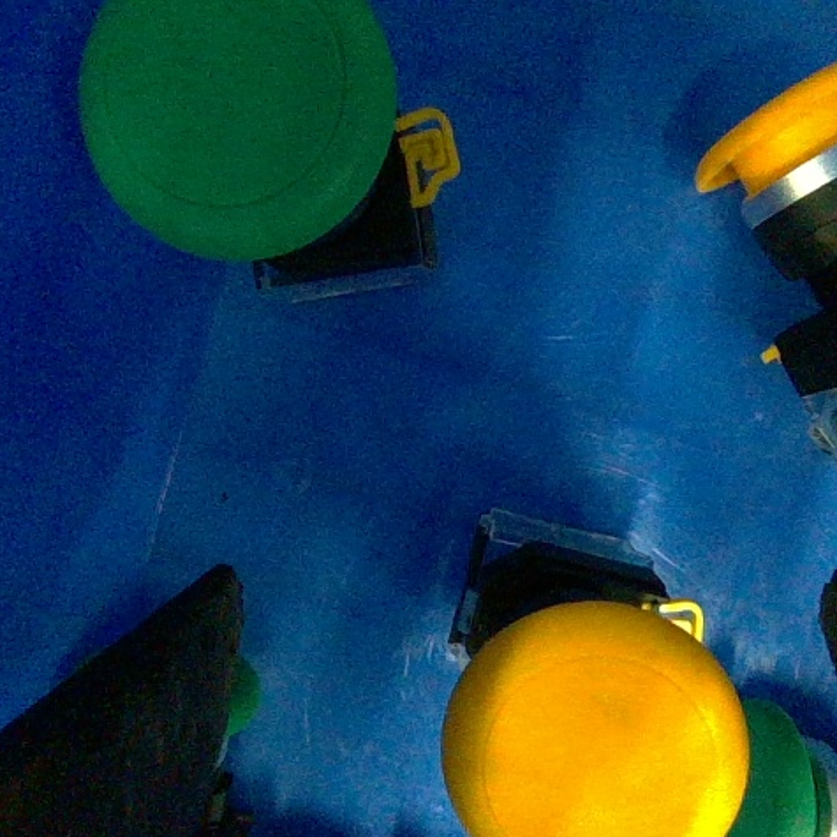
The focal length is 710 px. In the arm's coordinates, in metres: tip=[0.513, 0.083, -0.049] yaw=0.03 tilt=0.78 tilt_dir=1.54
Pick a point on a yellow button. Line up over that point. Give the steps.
Yellow button: pixel (594, 739)
Spot straight below the gripper: (488, 588)
Error right in the image ≈ 0.006 m
Error up in the image ≈ -0.019 m
Image right, in the arm's axes = (cos(yaw), sin(yaw)) = (cos(0.03), sin(0.03)) = (1.000, 0.030)
Image up, in the arm's axes = (-sin(yaw), cos(yaw)) = (-0.030, 1.000)
Move = error right × image right + error up × image up = 0.006 × (1.000, 0.030) + (-0.019) × (-0.030, 1.000) = (0.007, -0.019) m
New position = tip + move = (0.513, 0.083) + (0.007, -0.019) = (0.520, 0.064) m
Length of the move = √(0.007² + (-0.019)²) = 0.02025 m
Lined up to begin with (within 0.02 m)? 0.02025 ≥ 0.02, so no
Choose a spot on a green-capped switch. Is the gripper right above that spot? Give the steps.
Green-capped switch: pixel (238, 124)
Spot straight below the gripper: (488, 588)
Error right in the image ≈ -0.038 m
Error up in the image ≈ 0.052 m
Image right, in the arm's axes = (cos(yaw), sin(yaw)) = (cos(0.03), sin(0.03)) = (1.000, 0.030)
Image up, in the arm's axes = (-sin(yaw), cos(yaw)) = (-0.030, 1.000)
Move = error right × image right + error up × image up = -0.038 × (1.000, 0.030) + 0.052 × (-0.030, 1.000) = (-0.040, 0.051) m
New position = tip + move = (0.513, 0.083) + (-0.040, 0.051) = (0.473, 0.134) m
Length of the move = √((-0.040)² + 0.051²) = 0.065 m
Lined up (within 0.02 m)? 0.065 ≥ 0.02, so no
